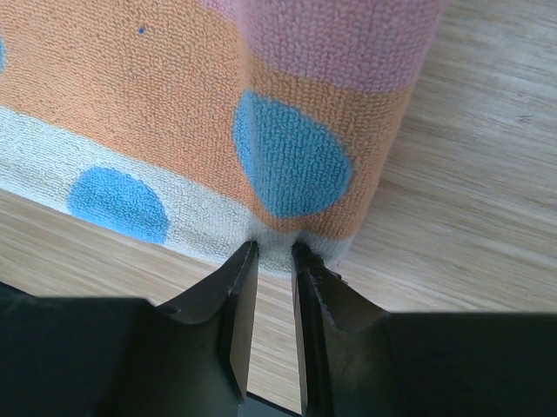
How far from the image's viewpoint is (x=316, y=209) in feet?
0.392

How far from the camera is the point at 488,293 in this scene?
0.136 metres

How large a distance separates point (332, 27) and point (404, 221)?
7.6 centimetres

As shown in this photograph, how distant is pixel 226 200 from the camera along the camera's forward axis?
0.134 metres

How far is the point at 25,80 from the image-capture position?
0.130 metres

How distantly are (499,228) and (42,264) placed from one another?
288 millimetres

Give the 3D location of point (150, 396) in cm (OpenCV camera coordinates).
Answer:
(-1.5, 2.2, 3.9)

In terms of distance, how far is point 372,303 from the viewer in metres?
0.084

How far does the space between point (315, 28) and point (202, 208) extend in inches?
3.20

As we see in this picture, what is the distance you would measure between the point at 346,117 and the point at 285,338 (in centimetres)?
14.7

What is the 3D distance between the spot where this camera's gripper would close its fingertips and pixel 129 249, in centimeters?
10.2

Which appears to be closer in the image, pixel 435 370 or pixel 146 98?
pixel 435 370

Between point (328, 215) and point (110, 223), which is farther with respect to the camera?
point (110, 223)

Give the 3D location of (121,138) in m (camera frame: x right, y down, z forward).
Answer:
(-0.062, -0.027, 0.132)

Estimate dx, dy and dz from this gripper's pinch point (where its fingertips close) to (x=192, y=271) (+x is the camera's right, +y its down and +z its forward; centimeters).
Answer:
(-4.7, 1.8, 4.4)

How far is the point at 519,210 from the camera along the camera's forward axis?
11.3cm

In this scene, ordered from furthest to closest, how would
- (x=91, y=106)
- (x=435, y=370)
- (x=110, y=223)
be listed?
1. (x=110, y=223)
2. (x=91, y=106)
3. (x=435, y=370)

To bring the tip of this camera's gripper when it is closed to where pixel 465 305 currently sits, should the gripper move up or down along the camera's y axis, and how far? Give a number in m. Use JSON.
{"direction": "down", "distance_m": 0.023}

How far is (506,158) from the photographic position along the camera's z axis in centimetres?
10.5

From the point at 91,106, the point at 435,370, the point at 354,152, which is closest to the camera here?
the point at 435,370

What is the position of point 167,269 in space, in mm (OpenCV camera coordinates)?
(-66, 36, 201)

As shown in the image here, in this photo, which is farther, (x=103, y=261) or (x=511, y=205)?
(x=103, y=261)

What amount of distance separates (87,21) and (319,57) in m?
0.078

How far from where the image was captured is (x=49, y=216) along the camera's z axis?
8.26 inches

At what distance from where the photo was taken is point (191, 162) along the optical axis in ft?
0.422

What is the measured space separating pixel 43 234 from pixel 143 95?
163 millimetres

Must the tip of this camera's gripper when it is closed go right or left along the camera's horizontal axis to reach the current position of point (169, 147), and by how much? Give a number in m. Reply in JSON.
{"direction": "left", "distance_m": 0.039}
